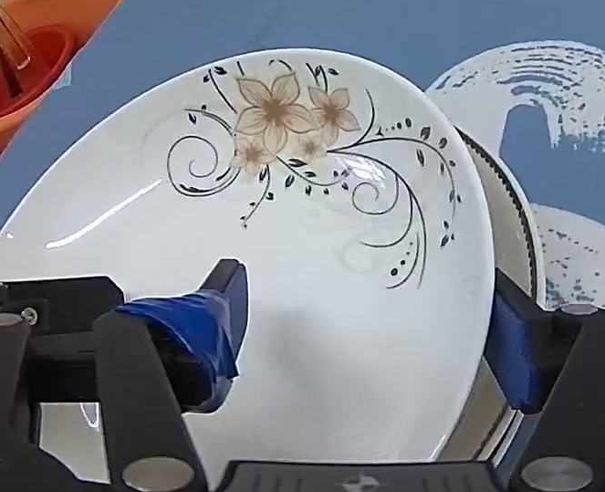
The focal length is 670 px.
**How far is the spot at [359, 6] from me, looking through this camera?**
35.4 centimeters.

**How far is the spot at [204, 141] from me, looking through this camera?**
20.8 centimeters.

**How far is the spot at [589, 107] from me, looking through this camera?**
24.3 centimeters.

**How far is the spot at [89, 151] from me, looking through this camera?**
21.2 centimeters.

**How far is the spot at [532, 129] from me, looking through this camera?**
24.9 centimeters.

